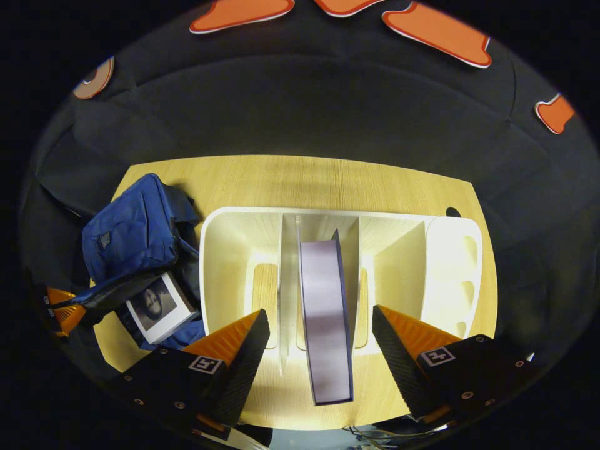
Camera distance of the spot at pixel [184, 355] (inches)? About 2.6 inches from the camera.
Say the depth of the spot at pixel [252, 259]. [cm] About 35.9 centimeters.
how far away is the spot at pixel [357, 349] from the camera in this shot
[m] It's about 0.300 meters away.
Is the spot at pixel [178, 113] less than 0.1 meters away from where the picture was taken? nope
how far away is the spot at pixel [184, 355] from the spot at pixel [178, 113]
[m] About 0.412 meters.
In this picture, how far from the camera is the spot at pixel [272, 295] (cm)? The camera is 34.1 centimeters from the spot at pixel [272, 295].
